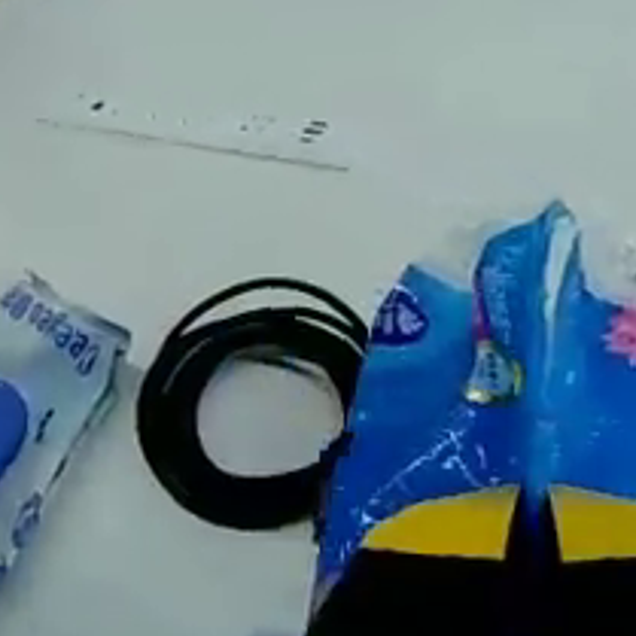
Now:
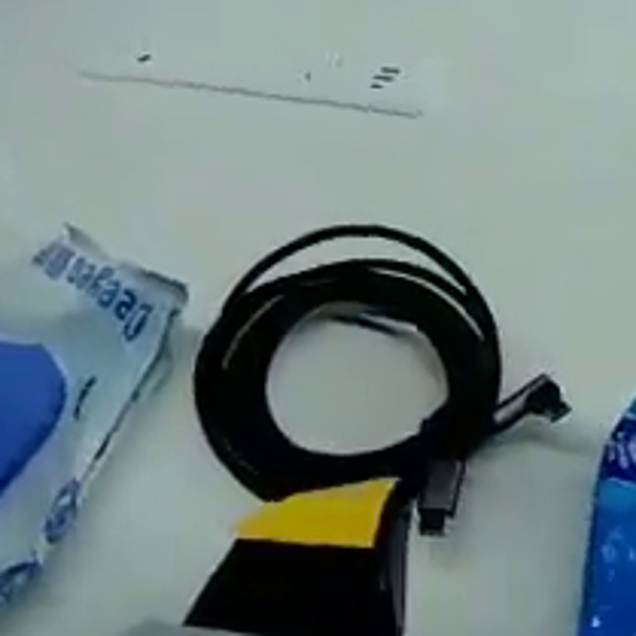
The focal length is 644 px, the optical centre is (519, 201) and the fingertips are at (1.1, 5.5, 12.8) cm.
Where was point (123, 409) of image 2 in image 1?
[77, 435]
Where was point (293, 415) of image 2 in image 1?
[218, 443]
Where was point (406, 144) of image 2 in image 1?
[331, 197]
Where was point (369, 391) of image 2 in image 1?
[281, 422]
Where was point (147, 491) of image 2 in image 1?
[98, 503]
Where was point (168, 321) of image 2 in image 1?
[114, 360]
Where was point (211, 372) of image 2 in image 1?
[150, 405]
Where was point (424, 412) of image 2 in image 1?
[324, 441]
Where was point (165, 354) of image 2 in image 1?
[112, 388]
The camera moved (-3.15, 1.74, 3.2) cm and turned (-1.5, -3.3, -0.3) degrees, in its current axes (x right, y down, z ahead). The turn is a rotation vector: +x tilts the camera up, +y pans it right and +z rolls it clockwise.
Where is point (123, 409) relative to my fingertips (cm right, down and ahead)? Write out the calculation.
In image 1: (77, 435)
Lens distortion: too large to triangulate
Depth ≈ 19.3 cm
Right of the camera ≈ -14.4 cm
Down from the camera ≈ 7.6 cm
Offset = (right, down, depth) − fingertips = (-14.4, 7.6, 19.3) − (1.1, 5.5, 12.8) = (-15.5, 2.1, 6.5) cm
Between the fingers? no
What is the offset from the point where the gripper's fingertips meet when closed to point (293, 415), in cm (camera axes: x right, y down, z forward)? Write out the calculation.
In image 1: (218, 443)
Lens distortion: too large to triangulate
Depth ≈ 21.0 cm
Right of the camera ≈ -8.0 cm
Down from the camera ≈ 7.6 cm
Offset = (right, down, depth) − fingertips = (-8.0, 7.6, 21.0) − (1.1, 5.5, 12.8) = (-9.1, 2.1, 8.2) cm
Between the fingers? no
